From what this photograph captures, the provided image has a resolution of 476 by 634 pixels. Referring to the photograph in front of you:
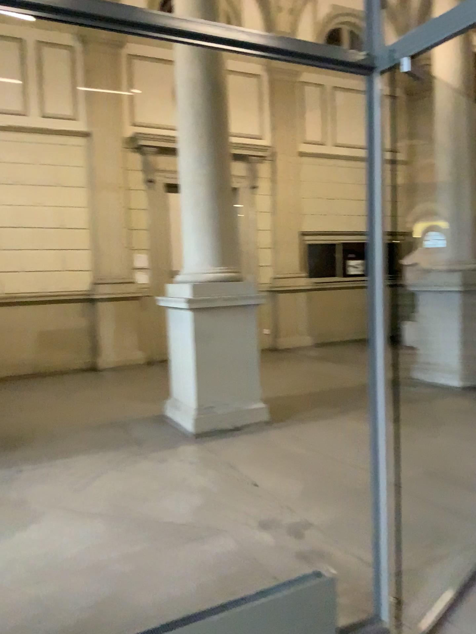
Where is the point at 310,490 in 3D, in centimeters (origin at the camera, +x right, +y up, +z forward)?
(49, -122, 366)

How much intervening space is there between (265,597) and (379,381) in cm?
92

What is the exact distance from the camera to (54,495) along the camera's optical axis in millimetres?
3711

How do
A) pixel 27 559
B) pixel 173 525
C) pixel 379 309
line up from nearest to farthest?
pixel 379 309 → pixel 27 559 → pixel 173 525

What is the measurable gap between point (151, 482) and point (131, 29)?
312 centimetres

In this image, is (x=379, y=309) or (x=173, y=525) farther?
(x=173, y=525)

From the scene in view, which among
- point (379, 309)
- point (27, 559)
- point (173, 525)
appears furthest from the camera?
point (173, 525)

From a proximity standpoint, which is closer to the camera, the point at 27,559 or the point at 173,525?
the point at 27,559

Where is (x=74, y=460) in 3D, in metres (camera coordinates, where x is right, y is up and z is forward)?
(-1.37, -1.21, 4.38)

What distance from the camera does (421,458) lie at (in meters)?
4.17

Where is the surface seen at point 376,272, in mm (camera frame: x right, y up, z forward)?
(531, 165, 2031)

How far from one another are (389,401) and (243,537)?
143cm

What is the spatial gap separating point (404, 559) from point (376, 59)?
93.7 inches

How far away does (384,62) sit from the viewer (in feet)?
6.61

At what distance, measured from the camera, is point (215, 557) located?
284cm

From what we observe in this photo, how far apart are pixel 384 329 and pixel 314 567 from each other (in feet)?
4.57

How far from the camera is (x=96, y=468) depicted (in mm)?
4211

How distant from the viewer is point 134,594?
253 centimetres

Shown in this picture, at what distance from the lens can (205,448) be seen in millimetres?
4629

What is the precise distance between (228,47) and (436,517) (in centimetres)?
284

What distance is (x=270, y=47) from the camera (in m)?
1.87

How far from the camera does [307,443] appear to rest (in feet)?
15.2
